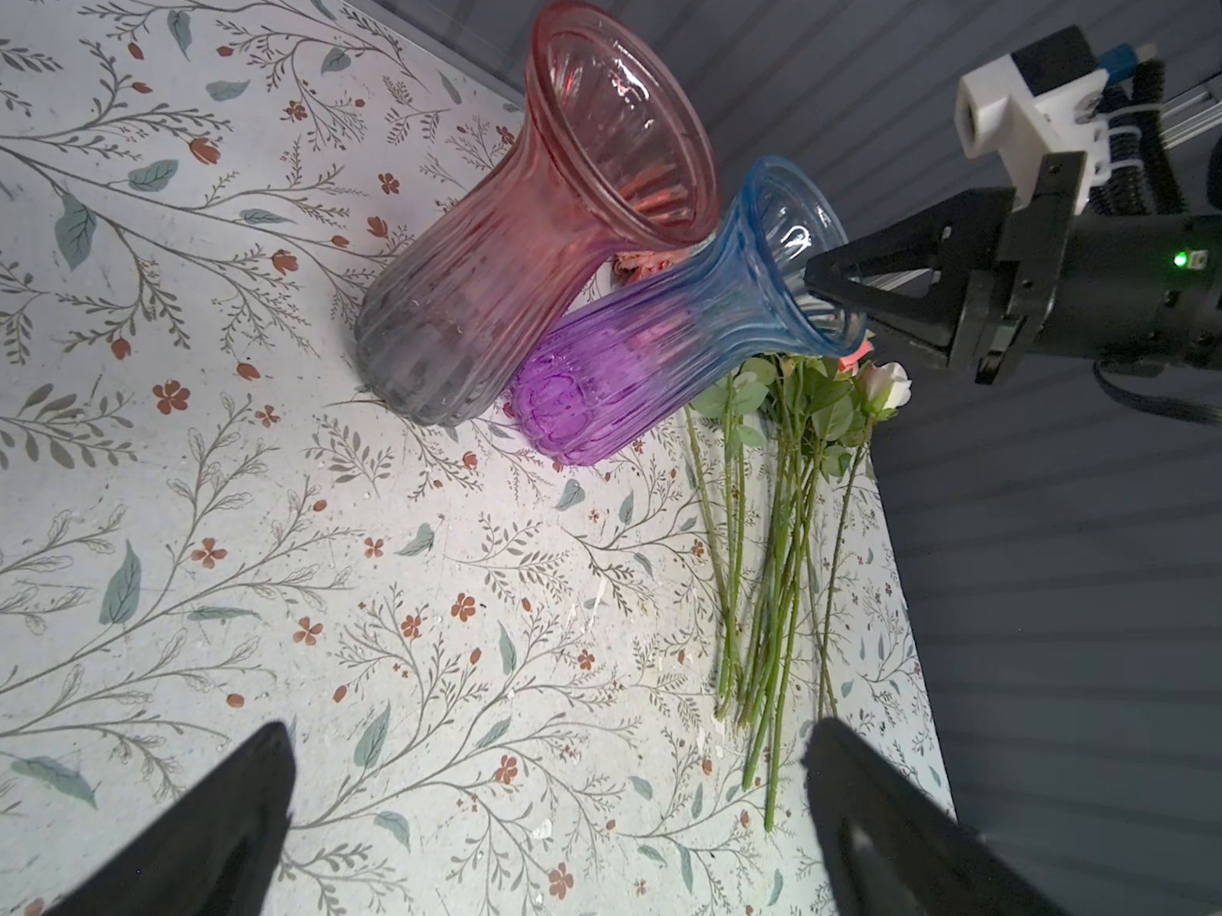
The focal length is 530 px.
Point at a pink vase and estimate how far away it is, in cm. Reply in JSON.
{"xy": [603, 182], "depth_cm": 18.2}
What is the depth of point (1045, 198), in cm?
21.5
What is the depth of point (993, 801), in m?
0.653
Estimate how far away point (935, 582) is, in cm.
73.6
